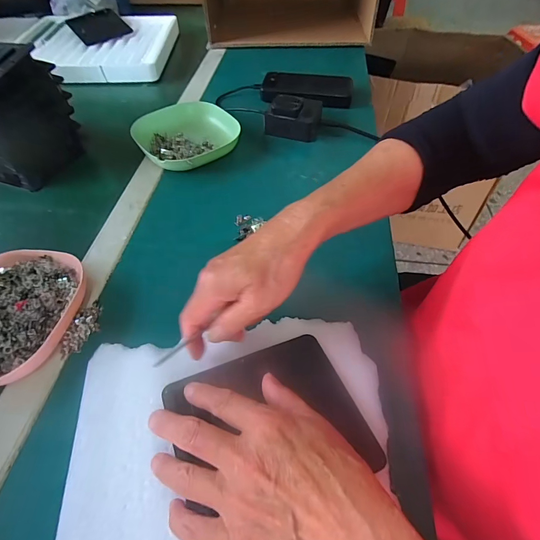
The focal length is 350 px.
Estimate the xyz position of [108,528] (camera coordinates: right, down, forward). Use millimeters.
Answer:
(-104, 166, 235)

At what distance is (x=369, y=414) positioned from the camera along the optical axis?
0.918 ft

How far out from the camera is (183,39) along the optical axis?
83.3cm

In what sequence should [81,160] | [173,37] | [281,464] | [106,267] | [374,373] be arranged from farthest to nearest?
1. [173,37]
2. [81,160]
3. [106,267]
4. [374,373]
5. [281,464]

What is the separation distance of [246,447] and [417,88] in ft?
3.21

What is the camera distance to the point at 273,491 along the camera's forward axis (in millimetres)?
200

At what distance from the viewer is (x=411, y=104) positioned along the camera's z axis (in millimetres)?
924

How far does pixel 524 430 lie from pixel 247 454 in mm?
156

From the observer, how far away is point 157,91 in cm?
64.8

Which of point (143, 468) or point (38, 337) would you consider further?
point (38, 337)

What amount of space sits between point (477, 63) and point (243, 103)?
3.310 ft

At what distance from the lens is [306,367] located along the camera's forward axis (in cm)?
30.2

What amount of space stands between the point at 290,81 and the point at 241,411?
0.56 m

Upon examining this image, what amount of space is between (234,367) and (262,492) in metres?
0.10

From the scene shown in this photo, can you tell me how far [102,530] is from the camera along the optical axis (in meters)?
0.23

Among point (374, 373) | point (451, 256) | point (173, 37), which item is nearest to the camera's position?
point (374, 373)

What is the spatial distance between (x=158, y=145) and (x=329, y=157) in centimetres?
25.0

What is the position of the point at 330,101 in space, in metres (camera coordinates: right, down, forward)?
(0.101, -0.285, 0.575)

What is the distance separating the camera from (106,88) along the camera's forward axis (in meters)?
0.65

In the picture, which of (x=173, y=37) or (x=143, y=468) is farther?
(x=173, y=37)

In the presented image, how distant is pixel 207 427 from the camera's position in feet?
0.75

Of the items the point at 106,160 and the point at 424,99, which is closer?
the point at 106,160

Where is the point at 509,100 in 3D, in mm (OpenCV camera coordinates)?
(189, -134, 273)
